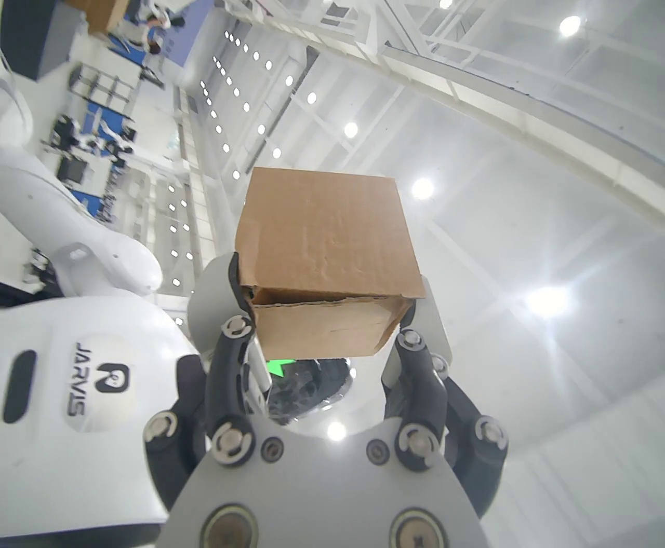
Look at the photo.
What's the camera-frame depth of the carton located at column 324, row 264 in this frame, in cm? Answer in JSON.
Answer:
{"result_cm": 10.5}
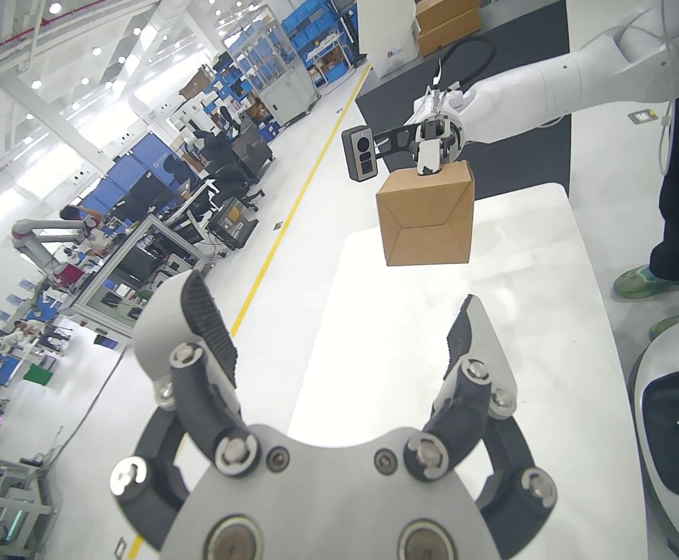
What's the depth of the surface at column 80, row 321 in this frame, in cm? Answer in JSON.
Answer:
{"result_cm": 238.3}
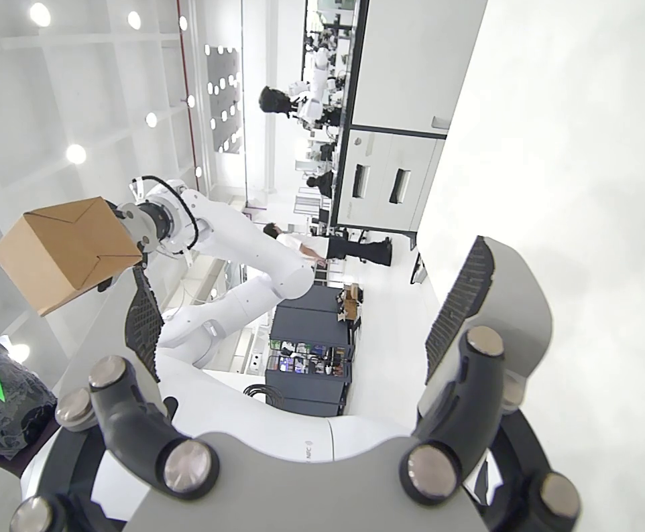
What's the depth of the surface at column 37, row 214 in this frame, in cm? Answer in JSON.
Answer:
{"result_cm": 26.9}
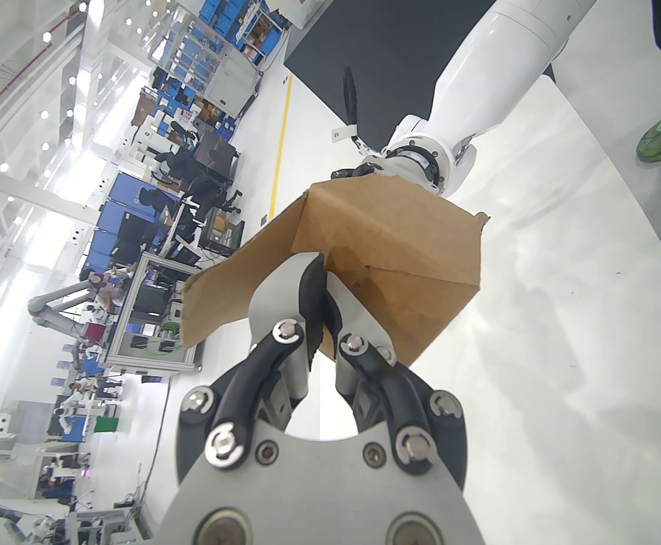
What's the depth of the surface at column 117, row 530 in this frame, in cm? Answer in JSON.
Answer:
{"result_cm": 251.5}
